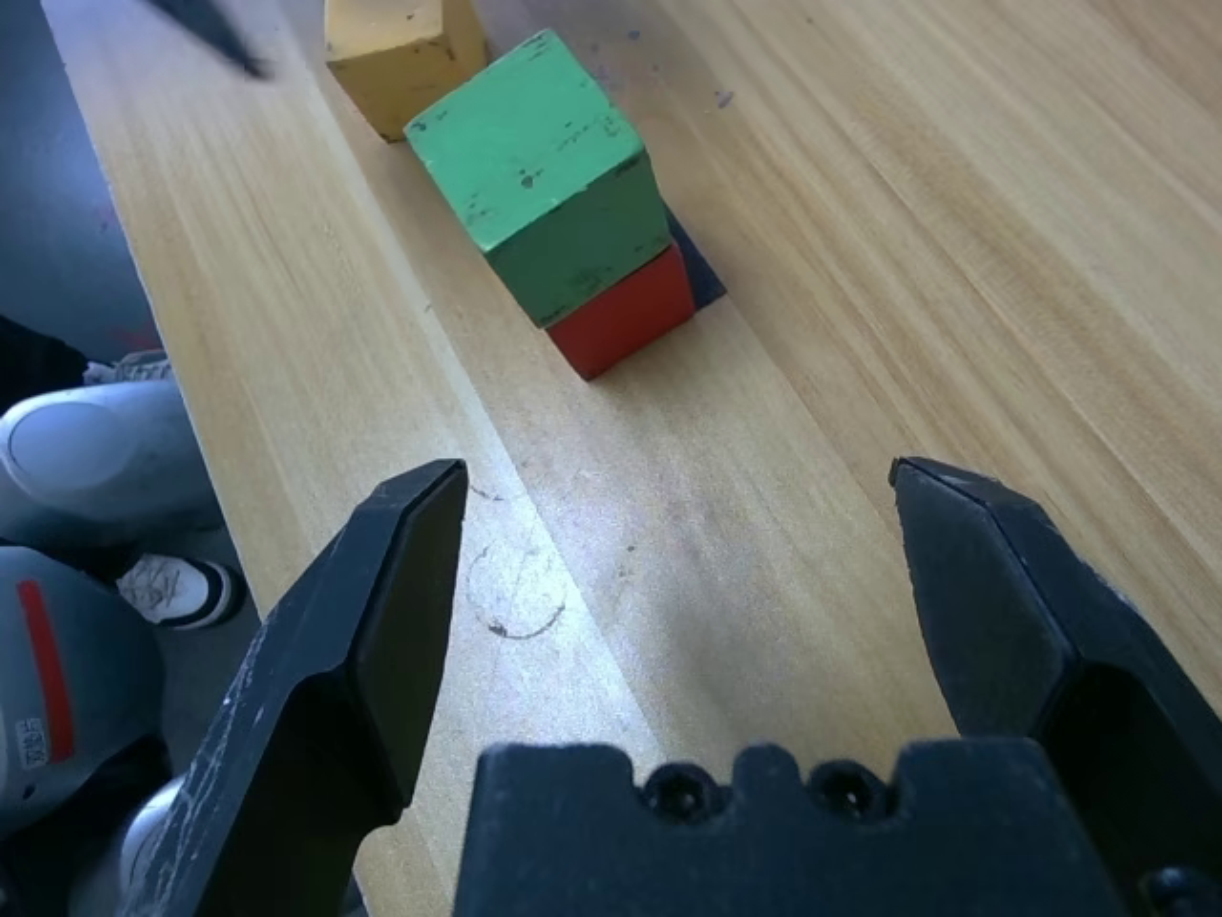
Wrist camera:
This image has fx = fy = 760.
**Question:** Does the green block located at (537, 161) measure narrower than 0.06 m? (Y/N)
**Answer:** Y

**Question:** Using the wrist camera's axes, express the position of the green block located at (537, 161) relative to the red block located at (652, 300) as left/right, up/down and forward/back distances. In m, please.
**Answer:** Left: 0.027 m, up: 0.019 m and back: 0.049 m

